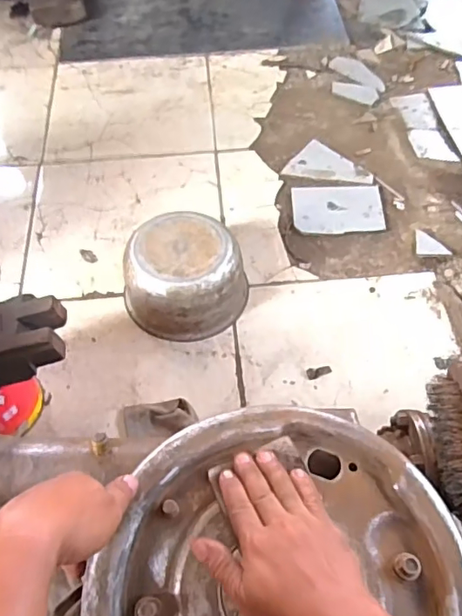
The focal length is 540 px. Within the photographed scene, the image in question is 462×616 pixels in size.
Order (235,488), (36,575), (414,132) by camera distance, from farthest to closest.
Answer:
1. (414,132)
2. (235,488)
3. (36,575)

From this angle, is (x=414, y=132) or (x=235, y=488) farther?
(x=414, y=132)

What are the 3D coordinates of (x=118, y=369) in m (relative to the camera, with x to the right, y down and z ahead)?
(-0.198, 0.111, 0.937)

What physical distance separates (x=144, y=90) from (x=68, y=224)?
46.2 centimetres

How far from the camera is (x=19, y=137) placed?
1.304m

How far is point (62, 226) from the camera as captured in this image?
3.725 feet

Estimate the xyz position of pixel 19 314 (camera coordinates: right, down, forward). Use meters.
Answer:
(-0.291, 0.011, 0.746)

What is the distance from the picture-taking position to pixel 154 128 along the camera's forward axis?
4.343 feet

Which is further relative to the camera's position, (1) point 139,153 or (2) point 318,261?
(1) point 139,153

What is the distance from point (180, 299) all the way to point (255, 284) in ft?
0.660

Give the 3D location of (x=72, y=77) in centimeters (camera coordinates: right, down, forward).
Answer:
(-40.3, -58.0, 143.8)

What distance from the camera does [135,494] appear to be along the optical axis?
43.0cm

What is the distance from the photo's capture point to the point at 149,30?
5.122 feet

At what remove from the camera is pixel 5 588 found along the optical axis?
0.951ft

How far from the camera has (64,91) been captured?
1403 mm

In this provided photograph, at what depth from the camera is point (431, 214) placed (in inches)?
45.33

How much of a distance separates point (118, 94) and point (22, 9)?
1.698ft

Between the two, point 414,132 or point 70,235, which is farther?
point 414,132

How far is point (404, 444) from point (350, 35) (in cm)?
132.2

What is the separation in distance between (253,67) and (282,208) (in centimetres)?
50.6

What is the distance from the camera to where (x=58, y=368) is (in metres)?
0.938

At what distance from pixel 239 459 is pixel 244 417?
38mm

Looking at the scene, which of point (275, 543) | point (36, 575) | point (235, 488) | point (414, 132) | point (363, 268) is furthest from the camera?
point (414, 132)
